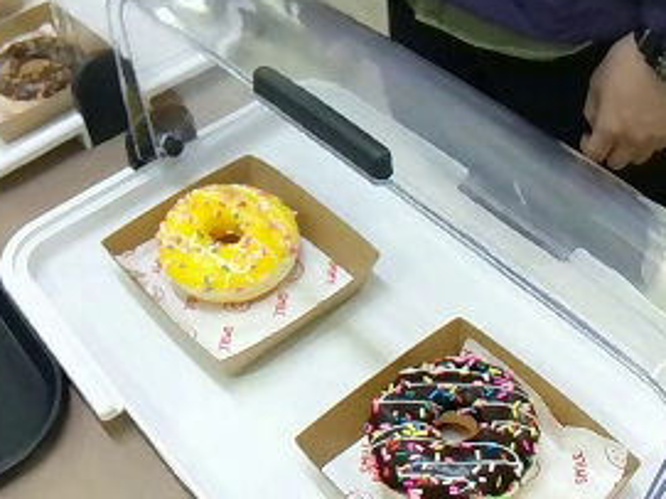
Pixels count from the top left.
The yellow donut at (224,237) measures 9.1 centimeters across.
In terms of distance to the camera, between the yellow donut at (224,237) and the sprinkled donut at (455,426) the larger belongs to the yellow donut.
